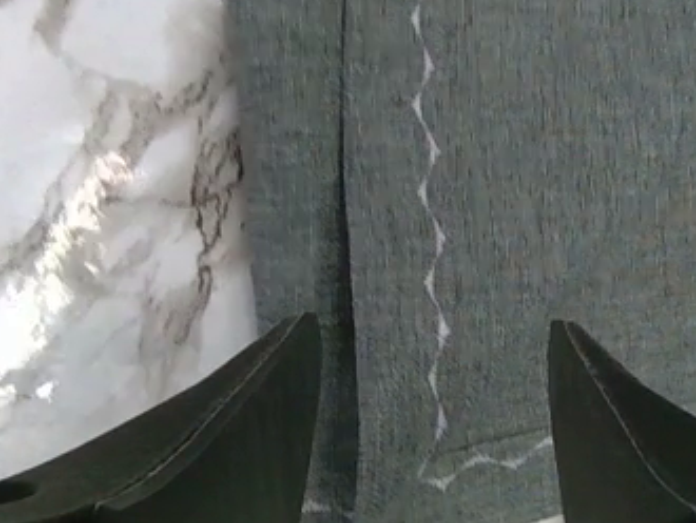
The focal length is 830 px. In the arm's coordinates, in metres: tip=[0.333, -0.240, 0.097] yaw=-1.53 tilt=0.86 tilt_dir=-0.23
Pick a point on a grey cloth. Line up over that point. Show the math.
Grey cloth: pixel (612, 13)
Spot straight below the gripper: (369, 301)
Error right in the picture ≈ 0.075 m
Error up in the picture ≈ 0.078 m
Picture right, in the arm's axes = (cos(yaw), sin(yaw)) = (cos(-1.53), sin(-1.53)) = (0.041, -0.999)
Picture up, in the arm's axes = (-sin(yaw), cos(yaw)) = (0.999, 0.041)
Move = error right × picture right + error up × picture up = 0.075 × (0.041, -0.999) + 0.078 × (0.999, 0.041) = (0.081, -0.072) m
New position = tip + move = (0.333, -0.240) + (0.081, -0.072) = (0.414, -0.312) m
Distance to move = √(0.081² + (-0.072)²) = 0.108 m
Lined up before the move (within 0.02 m)? 0.108 ≥ 0.02, so no
